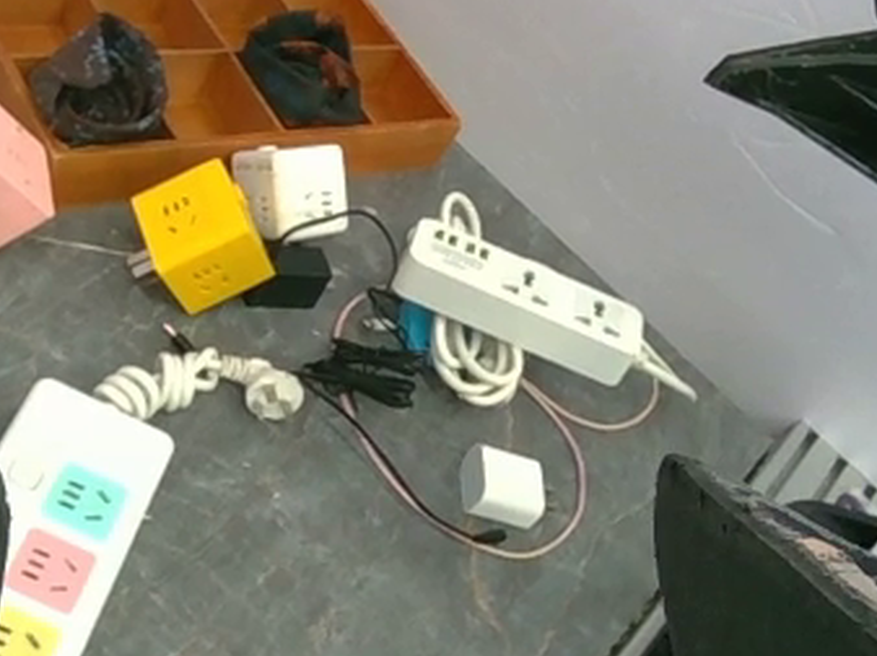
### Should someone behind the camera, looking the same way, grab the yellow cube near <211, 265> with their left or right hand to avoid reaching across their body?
Left

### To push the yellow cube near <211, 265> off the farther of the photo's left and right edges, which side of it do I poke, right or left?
Left

